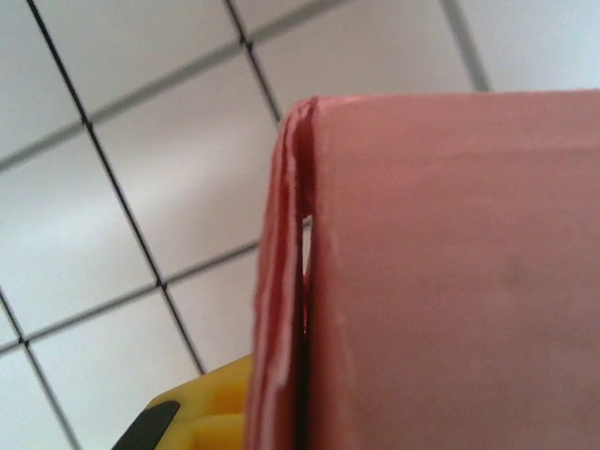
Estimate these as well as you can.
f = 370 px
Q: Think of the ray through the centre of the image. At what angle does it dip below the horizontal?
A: Approximately 81 degrees
